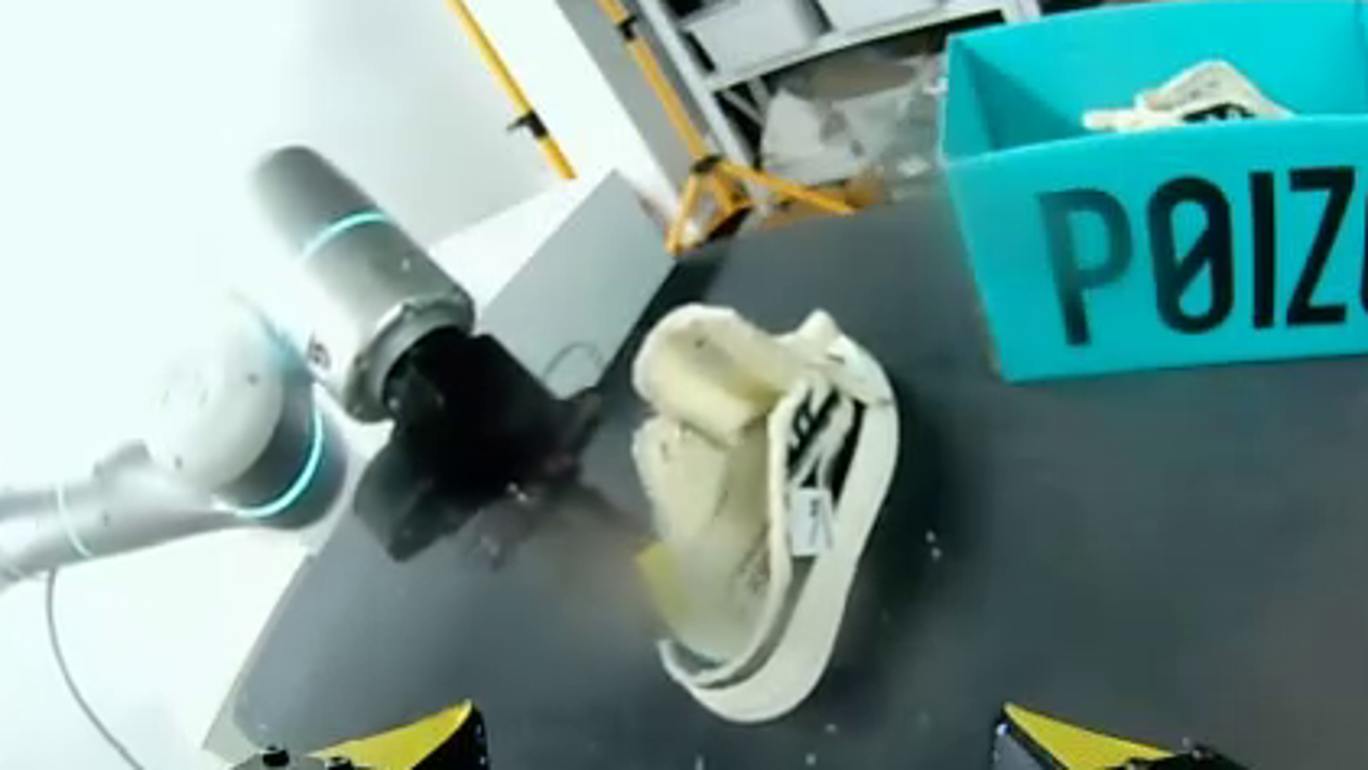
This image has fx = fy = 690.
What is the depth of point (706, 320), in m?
0.35
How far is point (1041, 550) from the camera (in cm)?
32.6
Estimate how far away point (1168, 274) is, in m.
0.31
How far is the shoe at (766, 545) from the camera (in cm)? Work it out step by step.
Real span ≈ 19.6 cm
Endpoints: (766, 336), (766, 716)
Apparent span = 716 − 336 = 380 px
Distance = focal length × real span / apparent span = 690 × 19.6 / 380 = 35.6 cm
